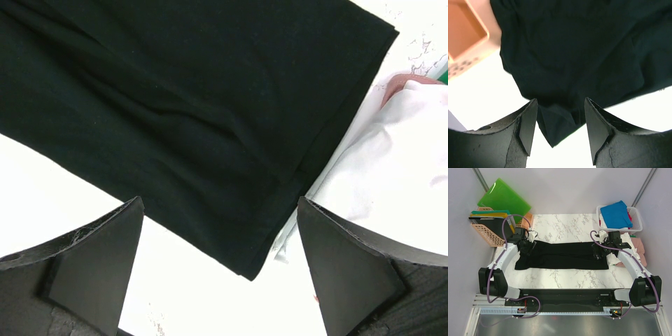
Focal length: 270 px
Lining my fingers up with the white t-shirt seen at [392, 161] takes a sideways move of 4.8 in to the right.
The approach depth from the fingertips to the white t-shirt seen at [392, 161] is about 1.8 in.
